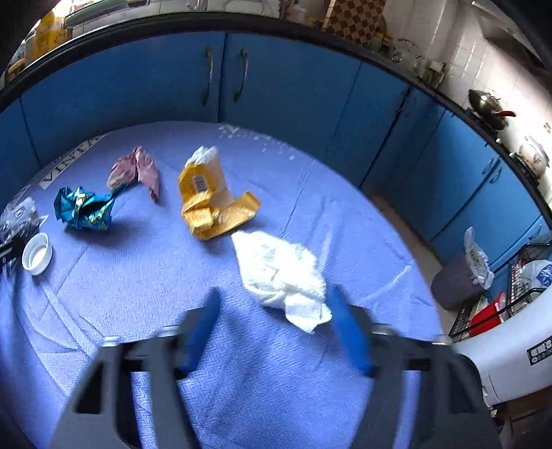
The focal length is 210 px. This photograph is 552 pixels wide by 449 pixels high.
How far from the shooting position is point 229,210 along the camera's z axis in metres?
0.168

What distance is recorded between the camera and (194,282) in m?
0.134

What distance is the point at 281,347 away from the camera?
0.119 meters

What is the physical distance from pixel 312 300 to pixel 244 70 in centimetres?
39.0

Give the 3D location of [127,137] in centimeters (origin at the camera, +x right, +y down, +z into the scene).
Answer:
(-20.8, -13.6, 22.1)

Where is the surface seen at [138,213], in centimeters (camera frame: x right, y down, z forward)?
(-11.9, -1.8, 15.7)

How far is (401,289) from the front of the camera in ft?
0.525

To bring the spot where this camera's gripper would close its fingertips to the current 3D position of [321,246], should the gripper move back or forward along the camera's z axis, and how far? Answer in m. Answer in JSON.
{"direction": "forward", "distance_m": 0.043}

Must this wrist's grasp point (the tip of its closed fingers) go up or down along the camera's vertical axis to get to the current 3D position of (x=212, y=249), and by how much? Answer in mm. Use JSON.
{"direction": "up", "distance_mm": 25}

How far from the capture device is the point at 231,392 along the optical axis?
96mm

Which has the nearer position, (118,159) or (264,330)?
(264,330)

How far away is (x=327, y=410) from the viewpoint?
0.096 meters

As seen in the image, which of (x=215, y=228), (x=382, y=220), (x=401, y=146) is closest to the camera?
(x=215, y=228)

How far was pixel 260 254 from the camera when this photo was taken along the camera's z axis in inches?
5.19

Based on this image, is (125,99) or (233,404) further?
(125,99)

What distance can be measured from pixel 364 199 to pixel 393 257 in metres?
0.075

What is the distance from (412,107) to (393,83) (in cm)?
24.8

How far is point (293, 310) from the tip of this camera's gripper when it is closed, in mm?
19

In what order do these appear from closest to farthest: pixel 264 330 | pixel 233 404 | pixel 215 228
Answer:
pixel 233 404
pixel 264 330
pixel 215 228

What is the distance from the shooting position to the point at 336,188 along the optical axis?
0.222m

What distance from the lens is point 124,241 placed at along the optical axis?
5.45 inches

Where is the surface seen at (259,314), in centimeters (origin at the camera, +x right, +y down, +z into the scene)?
(-1.0, 5.1, 13.0)

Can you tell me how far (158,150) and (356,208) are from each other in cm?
23.6

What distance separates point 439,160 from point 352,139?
2.080ft

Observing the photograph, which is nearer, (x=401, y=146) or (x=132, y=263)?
(x=132, y=263)

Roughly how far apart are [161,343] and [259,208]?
123mm

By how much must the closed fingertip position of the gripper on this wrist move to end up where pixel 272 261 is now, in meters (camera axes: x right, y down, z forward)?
(-0.003, -0.020, 0.001)
